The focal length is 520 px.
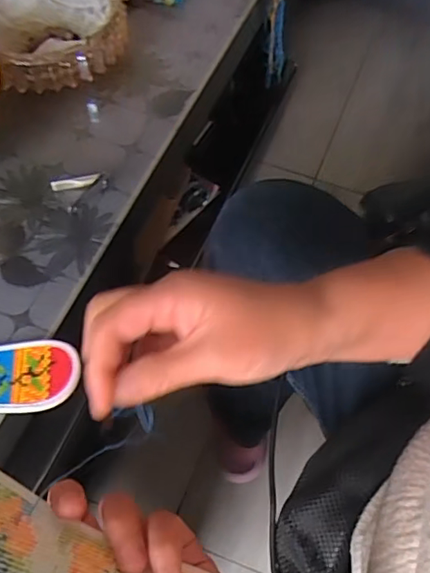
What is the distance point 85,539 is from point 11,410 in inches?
7.58

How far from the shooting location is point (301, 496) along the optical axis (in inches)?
15.69

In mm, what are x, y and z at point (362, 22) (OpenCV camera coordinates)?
(386, -672, 1447)

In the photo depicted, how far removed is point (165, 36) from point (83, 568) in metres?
0.61

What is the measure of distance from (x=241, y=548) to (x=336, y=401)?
1.528ft

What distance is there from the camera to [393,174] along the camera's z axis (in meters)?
1.29

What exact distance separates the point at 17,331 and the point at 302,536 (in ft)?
0.94

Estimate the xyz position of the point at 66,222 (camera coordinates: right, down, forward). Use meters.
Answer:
(-0.141, -0.056, 0.507)

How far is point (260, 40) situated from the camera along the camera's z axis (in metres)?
0.82

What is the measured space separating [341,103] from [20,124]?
1140 mm

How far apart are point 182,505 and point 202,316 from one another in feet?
2.10

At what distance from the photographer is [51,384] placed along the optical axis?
1.331 feet

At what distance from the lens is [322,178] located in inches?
48.79

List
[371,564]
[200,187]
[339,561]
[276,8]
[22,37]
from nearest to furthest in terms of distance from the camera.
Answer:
1. [371,564]
2. [339,561]
3. [22,37]
4. [276,8]
5. [200,187]

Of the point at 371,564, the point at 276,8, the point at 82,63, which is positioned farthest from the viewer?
the point at 276,8

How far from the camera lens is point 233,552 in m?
0.77

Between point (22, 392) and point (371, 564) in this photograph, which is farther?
point (22, 392)

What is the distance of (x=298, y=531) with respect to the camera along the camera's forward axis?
0.38 meters

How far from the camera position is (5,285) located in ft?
1.52

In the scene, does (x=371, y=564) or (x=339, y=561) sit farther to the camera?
(x=339, y=561)

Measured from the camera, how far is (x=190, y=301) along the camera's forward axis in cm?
26.7

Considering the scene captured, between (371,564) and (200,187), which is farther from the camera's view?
(200,187)

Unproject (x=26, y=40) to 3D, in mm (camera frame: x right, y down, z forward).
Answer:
(-218, -276, 641)
